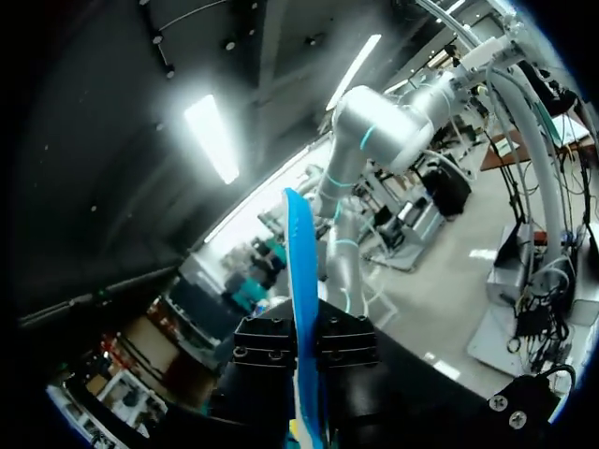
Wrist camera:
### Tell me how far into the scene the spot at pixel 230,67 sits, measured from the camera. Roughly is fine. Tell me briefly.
Seen from the camera, the spot at pixel 230,67 lies at a depth of 170 cm.

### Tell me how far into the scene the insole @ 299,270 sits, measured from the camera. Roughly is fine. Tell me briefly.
Seen from the camera, the insole @ 299,270 lies at a depth of 9 cm.

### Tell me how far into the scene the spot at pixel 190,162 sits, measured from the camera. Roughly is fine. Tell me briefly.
Seen from the camera, the spot at pixel 190,162 lies at a depth of 279 cm.

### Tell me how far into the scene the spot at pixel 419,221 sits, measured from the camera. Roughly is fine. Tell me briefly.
Seen from the camera, the spot at pixel 419,221 lies at a depth of 171 cm.

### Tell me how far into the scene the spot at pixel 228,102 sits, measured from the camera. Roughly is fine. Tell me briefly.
Seen from the camera, the spot at pixel 228,102 lies at a depth of 219 cm.

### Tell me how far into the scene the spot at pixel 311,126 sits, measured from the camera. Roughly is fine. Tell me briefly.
Seen from the camera, the spot at pixel 311,126 lies at a depth of 472 cm.

